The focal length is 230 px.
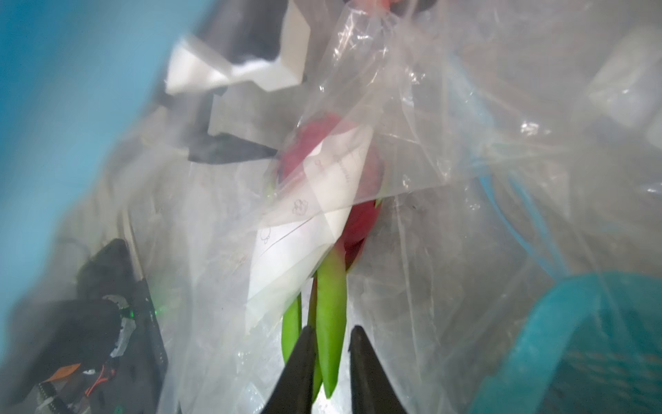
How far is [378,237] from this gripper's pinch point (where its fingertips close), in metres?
0.135

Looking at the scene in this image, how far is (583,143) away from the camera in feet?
0.651

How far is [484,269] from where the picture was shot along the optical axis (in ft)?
0.626

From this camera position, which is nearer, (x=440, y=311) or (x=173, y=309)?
(x=440, y=311)

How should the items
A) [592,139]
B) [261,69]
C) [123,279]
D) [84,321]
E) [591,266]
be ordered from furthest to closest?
[123,279], [84,321], [592,139], [591,266], [261,69]

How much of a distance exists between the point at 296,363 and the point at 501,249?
7.64 inches

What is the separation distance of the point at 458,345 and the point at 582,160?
0.583 feet

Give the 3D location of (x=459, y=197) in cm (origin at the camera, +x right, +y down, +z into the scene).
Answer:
(11.9, -0.8, 21.2)

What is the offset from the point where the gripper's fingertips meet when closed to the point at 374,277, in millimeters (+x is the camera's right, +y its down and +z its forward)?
(41, 9, 116)

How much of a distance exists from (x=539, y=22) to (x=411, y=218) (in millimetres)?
238

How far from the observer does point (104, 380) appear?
0.747 ft

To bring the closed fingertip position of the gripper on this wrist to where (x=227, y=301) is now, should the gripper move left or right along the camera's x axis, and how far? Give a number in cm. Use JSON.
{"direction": "left", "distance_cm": 10.7}

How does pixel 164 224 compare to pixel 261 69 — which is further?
pixel 164 224

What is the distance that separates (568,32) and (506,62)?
62 millimetres

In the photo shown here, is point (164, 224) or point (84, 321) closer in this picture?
point (84, 321)

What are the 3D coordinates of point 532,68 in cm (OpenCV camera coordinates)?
(20.1, -12.8, 22.9)

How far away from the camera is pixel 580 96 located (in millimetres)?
210

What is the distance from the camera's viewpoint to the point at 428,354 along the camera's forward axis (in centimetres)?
18.4

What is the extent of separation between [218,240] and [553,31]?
409 millimetres

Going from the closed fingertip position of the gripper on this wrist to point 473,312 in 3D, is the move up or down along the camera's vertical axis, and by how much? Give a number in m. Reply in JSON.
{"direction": "down", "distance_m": 0.028}

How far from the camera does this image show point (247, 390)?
8.29 inches

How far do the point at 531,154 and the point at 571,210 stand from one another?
0.172 ft

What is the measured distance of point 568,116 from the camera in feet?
0.682

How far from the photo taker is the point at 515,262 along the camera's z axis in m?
0.187

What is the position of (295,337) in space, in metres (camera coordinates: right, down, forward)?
(-0.016, 0.059, 0.112)

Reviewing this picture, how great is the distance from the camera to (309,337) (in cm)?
8.5

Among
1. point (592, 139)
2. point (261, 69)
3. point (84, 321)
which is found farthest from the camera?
point (84, 321)
